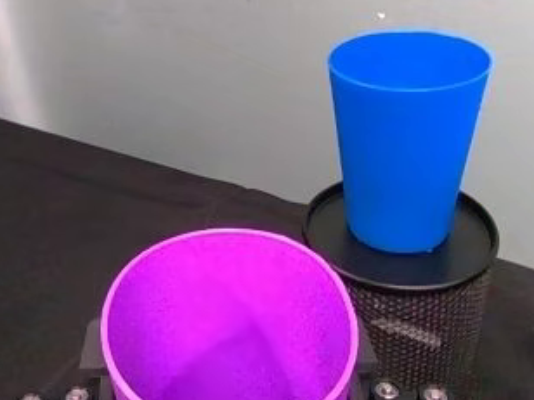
<question>what length is the blue cup at 410,109
Use inches. Number only.</question>
<answer>3.7</answer>
<question>Depth estimate for the blue cup at 410,109, please. Use inches. Number only.</question>
<answer>9.9</answer>
<question>how wide would u say the blue cup at 410,109 is
Use inches. Number only.</question>
<answer>2.1</answer>
